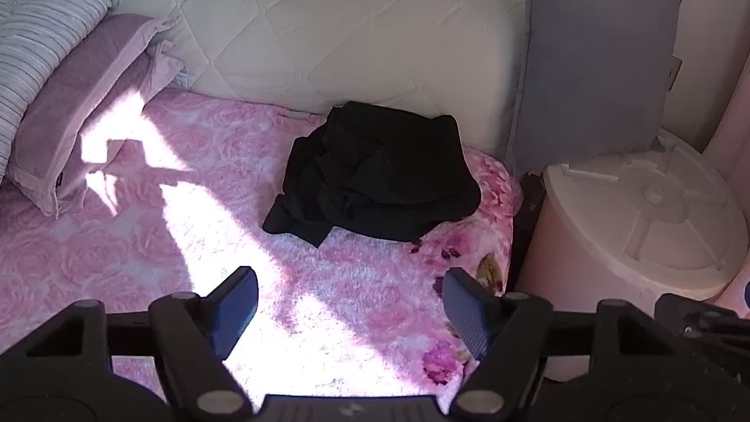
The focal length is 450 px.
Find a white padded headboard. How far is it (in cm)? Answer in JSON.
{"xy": [324, 43], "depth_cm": 88.8}
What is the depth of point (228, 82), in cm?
99.2
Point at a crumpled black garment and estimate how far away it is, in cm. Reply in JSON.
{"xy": [378, 174], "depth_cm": 68.7}
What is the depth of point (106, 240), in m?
0.71
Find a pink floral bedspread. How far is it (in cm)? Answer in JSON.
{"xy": [134, 252], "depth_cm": 69.8}
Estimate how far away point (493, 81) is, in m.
0.82
